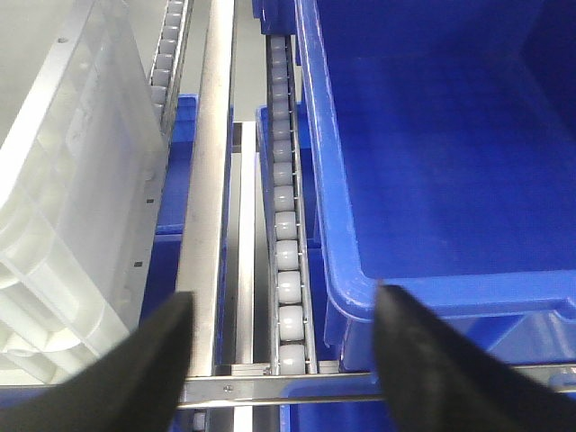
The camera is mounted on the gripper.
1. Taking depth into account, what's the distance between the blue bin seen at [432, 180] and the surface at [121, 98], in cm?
32.2 cm
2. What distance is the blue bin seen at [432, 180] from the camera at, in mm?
487 mm
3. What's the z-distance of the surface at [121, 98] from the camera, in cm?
36.6 cm
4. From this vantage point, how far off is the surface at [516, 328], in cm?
26.2 cm
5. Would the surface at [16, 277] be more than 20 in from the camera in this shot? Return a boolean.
False
